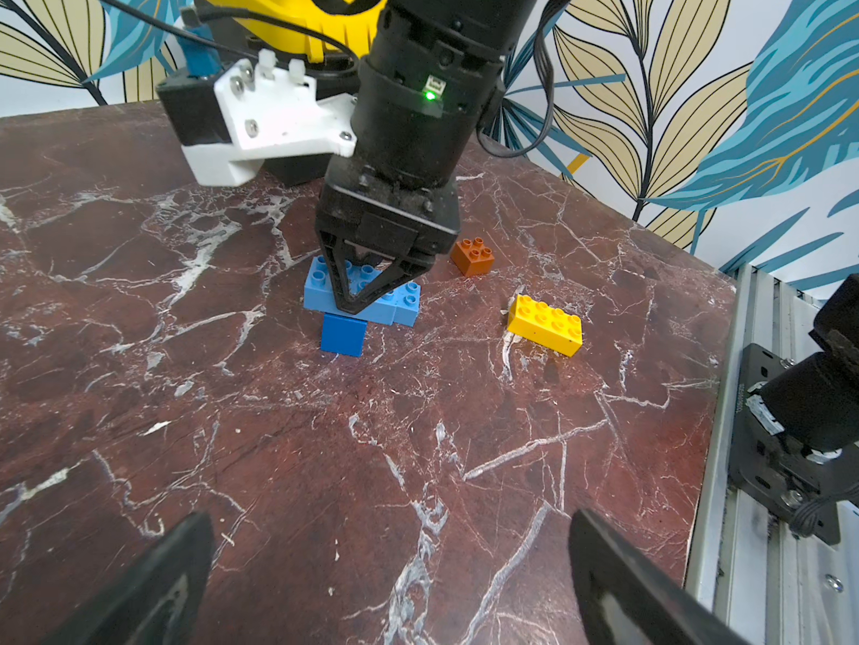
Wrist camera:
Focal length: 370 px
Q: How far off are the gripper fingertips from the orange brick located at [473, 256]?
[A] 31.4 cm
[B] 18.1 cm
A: [A]
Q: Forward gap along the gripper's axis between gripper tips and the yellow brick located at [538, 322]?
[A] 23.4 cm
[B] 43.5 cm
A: [A]
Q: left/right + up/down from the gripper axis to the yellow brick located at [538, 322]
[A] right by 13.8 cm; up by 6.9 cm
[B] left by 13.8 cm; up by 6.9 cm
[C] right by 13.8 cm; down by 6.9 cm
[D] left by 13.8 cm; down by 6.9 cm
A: [C]
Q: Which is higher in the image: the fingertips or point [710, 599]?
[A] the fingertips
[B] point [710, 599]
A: [A]
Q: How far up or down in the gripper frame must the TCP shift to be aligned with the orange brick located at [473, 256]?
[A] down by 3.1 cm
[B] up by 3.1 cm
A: [A]
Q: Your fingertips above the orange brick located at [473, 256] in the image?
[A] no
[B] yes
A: [A]
